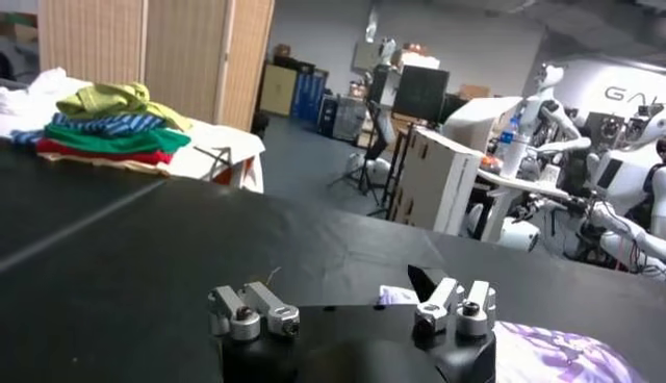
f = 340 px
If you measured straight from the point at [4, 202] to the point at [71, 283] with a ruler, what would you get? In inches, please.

I'd say 8.8 in.

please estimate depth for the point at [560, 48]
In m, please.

About 5.851 m.

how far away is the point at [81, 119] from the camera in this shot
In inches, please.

About 26.7 in from the camera.

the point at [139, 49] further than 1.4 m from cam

yes

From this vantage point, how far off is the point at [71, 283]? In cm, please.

Roughly 34.2 cm.

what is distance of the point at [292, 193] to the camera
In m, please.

Roughly 3.142 m from the viewpoint.

